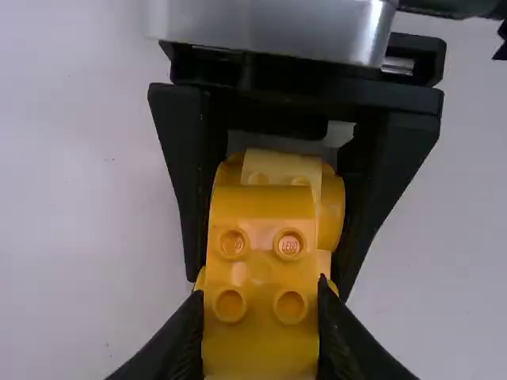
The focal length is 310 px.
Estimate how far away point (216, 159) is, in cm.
13.1
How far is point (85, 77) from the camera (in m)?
0.178
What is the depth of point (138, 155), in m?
0.163
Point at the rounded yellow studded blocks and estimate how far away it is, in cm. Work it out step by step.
Pixel: (261, 214)
Edge pixels: (206, 258), (318, 278)
Size in pixels = sqrt((318 - 206)^2 + (278 - 258)^2) = 114 px
Physical size ≈ 3.2 cm
Depth = focal length * physical size / size in pixels = 310 * 3.2 / 114 = 8.7 cm
